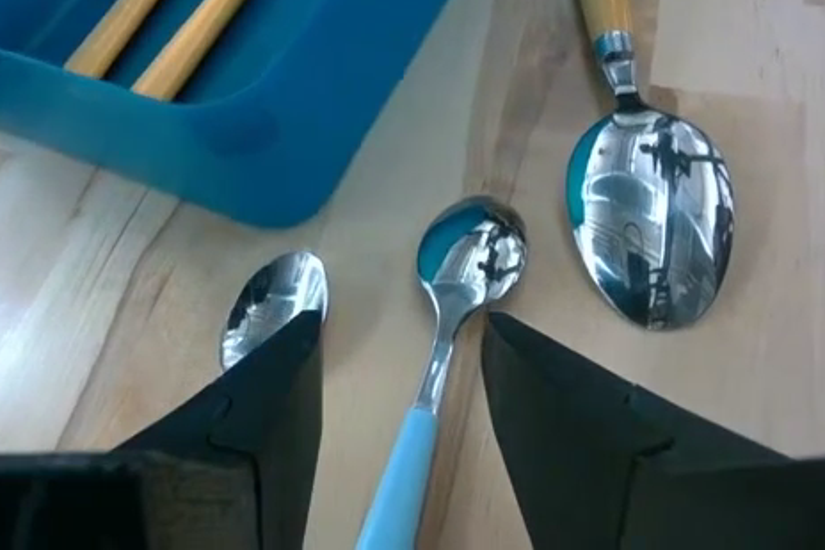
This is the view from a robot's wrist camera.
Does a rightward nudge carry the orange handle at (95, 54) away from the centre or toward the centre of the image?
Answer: Toward the centre
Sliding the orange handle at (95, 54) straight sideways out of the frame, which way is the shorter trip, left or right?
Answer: Left
